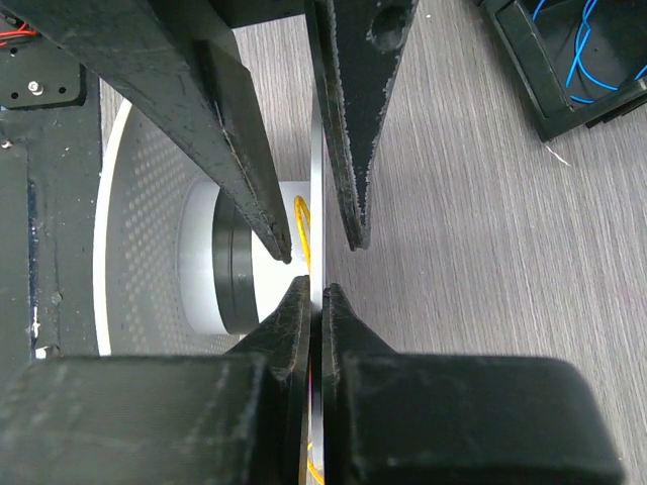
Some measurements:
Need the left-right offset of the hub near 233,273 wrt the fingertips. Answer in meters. left 0.039
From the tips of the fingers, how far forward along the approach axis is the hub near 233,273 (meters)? 0.022
